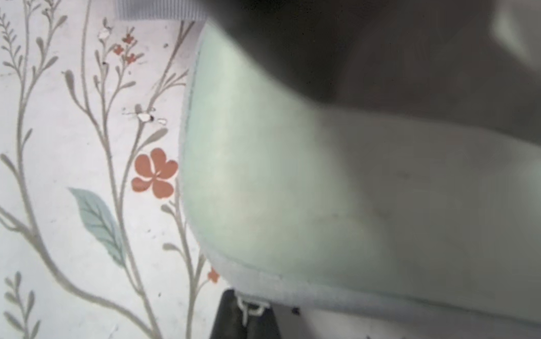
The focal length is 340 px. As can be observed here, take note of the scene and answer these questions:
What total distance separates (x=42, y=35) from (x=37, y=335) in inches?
4.02

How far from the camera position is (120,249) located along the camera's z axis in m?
0.109

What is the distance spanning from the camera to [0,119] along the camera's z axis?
119mm

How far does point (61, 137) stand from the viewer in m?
0.118

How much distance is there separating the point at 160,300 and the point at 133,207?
28mm

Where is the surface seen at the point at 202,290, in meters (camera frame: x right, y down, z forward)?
(-0.021, 0.033, 0.108)

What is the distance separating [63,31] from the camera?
129mm

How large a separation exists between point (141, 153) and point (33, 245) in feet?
0.139

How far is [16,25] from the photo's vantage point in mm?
129

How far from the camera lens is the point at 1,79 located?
12.3cm

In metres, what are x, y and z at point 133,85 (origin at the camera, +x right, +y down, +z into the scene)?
(-0.052, -0.030, 0.124)

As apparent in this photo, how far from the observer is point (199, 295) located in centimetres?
10.7

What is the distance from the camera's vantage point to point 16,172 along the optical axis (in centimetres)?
11.4

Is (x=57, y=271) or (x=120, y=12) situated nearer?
(x=57, y=271)

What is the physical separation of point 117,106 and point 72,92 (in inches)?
0.76

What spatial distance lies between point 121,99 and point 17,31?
5.7cm

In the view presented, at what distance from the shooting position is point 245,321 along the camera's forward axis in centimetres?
8.9

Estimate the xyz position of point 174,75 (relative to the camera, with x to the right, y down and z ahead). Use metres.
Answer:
(-0.037, -0.034, 0.126)

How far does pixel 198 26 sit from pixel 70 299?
0.326ft
